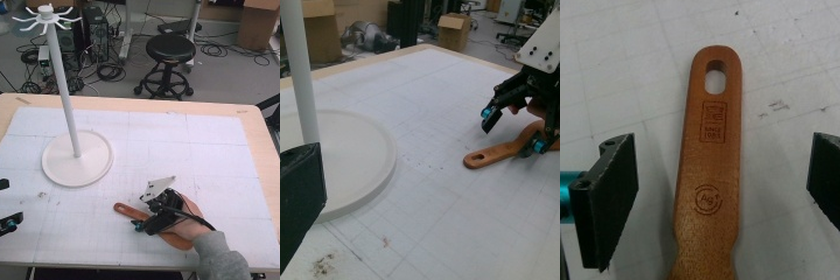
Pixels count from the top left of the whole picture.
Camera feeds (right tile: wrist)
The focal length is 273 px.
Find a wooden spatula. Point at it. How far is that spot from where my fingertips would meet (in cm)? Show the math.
Where the fingertips would meet: at (716, 156), depth ≈ 11.2 cm
Wooden spatula: at (708, 177), depth ≈ 10.5 cm
Ahead = object depth − fingertip depth = 10.5 − 11.2 = -0.7 cm
Right of the fingertips ≈ -0.4 cm
Down from the fingertips ≈ 0.8 cm
Straight-line distance = √(ahead² + right² + down²) = √((-0.7)² + (-0.4)² + 0.8²) = 1.1 cm
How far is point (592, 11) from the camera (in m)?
0.157
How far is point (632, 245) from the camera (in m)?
0.105
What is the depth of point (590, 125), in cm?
12.6
